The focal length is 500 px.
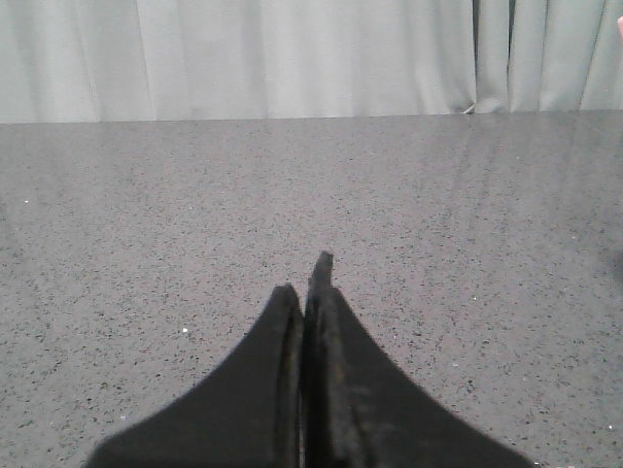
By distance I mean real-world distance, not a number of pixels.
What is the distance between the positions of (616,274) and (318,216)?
0.901 ft

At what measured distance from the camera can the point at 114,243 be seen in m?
0.492

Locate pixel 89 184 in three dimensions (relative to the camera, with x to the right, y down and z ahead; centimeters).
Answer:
(-27.0, -6.1, 61.4)

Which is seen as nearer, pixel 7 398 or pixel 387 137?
pixel 7 398

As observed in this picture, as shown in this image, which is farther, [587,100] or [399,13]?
[587,100]

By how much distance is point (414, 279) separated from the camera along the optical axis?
432 mm

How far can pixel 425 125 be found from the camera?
31.01 inches

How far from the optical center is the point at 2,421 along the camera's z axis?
0.314 metres

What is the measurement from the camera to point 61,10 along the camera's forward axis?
739 millimetres

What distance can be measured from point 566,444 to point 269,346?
27.3 centimetres

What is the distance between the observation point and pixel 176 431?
0.062m

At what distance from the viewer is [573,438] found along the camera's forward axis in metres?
0.297

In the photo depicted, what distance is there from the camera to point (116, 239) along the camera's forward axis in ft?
1.631

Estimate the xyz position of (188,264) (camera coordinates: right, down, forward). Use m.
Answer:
(-0.110, 0.027, 0.458)

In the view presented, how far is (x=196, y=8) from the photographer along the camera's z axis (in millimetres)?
730

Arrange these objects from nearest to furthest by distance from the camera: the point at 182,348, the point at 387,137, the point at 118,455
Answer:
the point at 118,455, the point at 182,348, the point at 387,137

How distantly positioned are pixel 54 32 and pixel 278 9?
34.2cm

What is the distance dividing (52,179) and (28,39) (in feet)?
0.951

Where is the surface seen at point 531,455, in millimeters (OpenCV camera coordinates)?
(123, 123, 290)

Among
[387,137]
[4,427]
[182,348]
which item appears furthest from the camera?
[387,137]

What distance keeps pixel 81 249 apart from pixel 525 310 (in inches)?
15.56

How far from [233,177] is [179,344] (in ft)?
0.964

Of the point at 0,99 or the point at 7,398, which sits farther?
the point at 0,99
